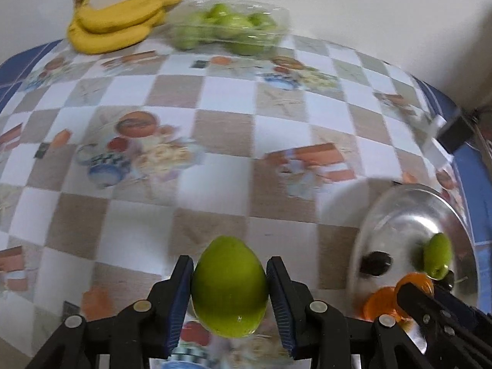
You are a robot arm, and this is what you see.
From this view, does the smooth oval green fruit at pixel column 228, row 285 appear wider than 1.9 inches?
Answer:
No
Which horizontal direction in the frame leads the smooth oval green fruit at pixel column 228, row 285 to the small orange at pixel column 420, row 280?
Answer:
Right
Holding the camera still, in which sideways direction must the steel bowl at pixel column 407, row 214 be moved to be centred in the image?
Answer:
Left
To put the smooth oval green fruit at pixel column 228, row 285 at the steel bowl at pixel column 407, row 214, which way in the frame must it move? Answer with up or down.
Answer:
Up
